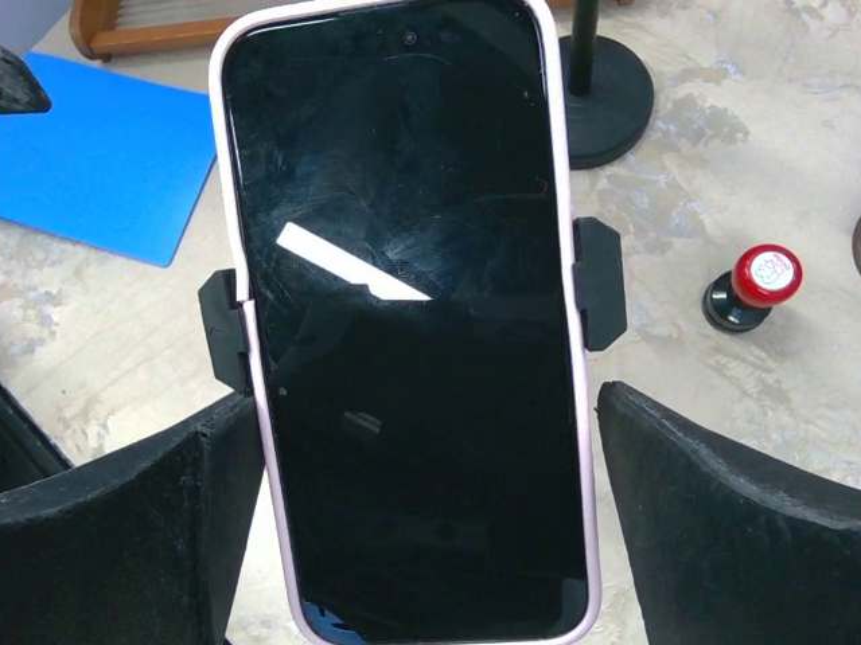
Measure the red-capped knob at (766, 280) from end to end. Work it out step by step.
Actual size ≈ 3.5 cm
Opposite edges: (766, 245), (766, 307)
Size in the image = 307 − 245 = 62 px
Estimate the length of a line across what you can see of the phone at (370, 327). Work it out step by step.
Actual size ≈ 7.2 cm
Opposite edges: (250, 338), (577, 310)
Size in the image = √((577 − 250)² + (338 − 310)²) = 328 px
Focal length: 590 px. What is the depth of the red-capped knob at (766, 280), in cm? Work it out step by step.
Distance from the camera = focal length × actual size ÷ size in the image = 590 × 3.5 ÷ 62 = 33.3 cm
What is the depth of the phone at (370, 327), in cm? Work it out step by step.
Distance from the camera = focal length × actual size ÷ size in the image = 590 × 7.2 ÷ 328 = 13.0 cm
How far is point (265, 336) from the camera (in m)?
0.130
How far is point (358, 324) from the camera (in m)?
0.128
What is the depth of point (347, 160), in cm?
12.4
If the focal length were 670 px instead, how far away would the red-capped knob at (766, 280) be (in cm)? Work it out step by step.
Distance from the camera = focal length × actual size ÷ size in the image = 670 × 3.5 ÷ 62 = 37.8 cm
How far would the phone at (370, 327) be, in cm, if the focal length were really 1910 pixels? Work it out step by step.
Distance from the camera = focal length × actual size ÷ size in the image = 1910 × 7.2 ÷ 328 = 41.9 cm
